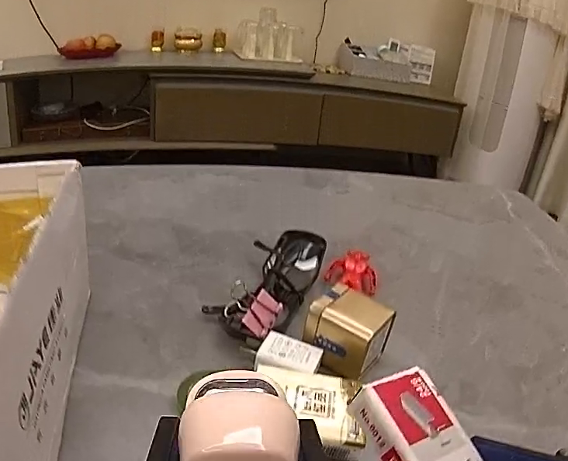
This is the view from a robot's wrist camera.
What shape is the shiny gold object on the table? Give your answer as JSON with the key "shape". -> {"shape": "cube with rounded edges"}
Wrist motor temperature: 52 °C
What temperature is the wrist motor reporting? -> 52 °C
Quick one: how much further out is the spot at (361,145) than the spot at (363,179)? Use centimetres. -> 105.6 cm
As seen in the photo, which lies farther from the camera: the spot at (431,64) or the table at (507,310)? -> the spot at (431,64)
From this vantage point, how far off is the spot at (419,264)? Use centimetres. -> 50.7 cm
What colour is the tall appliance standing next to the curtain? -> The tall appliance by the curtain is white.
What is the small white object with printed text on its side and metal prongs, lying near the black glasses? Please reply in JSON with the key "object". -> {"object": "plug-in power adapter"}
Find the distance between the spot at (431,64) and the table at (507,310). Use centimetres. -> 174.3 cm
